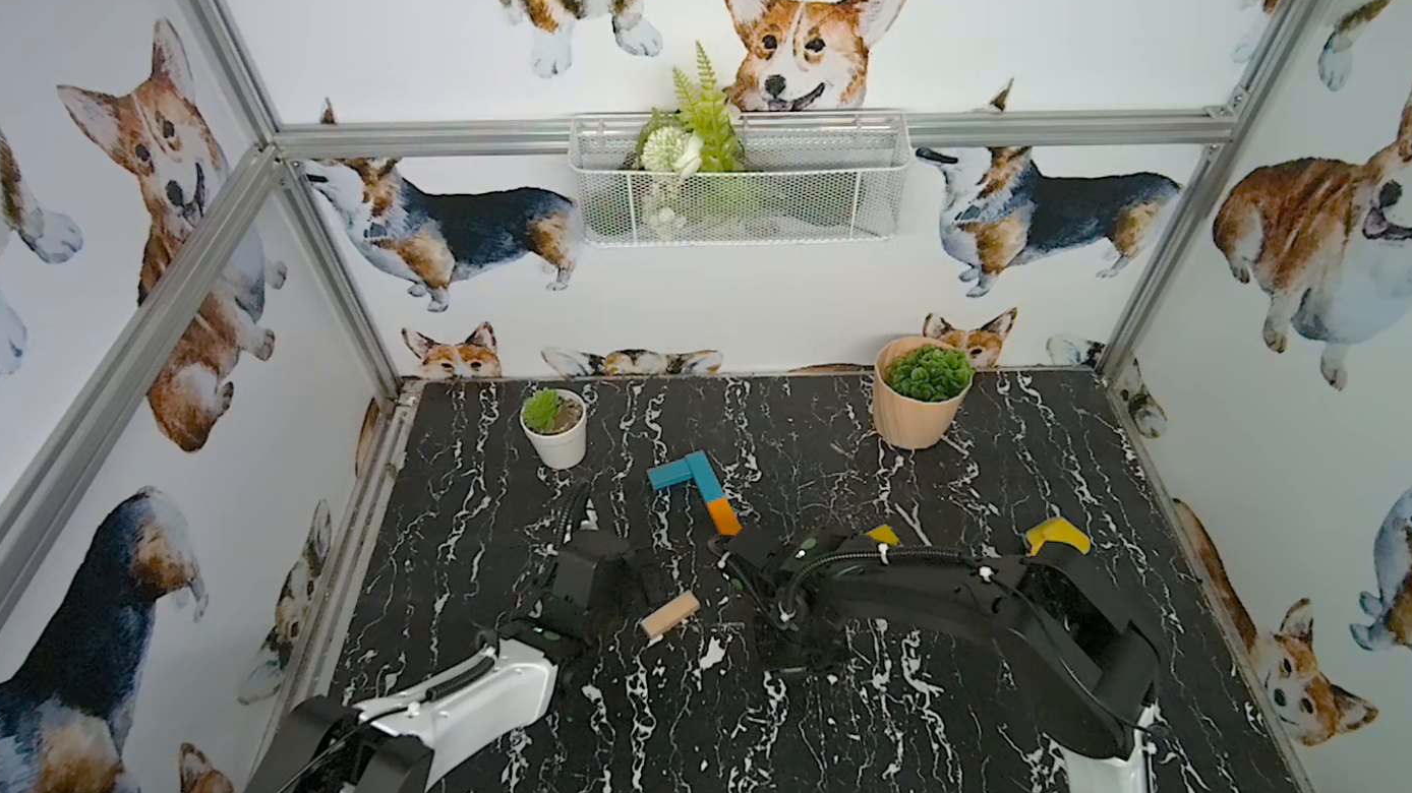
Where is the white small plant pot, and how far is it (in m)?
(555, 421), 1.069 m
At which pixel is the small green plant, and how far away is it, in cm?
(541, 414), 106.0 cm
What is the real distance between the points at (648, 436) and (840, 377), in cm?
33.2
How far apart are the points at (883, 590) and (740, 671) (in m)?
0.367
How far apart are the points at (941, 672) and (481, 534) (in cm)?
63.5
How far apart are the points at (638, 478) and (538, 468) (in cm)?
15.0
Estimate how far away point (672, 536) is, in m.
1.043
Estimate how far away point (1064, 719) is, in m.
0.512
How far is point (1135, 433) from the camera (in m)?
1.228
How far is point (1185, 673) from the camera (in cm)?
92.8
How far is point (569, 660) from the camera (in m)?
0.653
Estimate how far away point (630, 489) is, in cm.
110.2
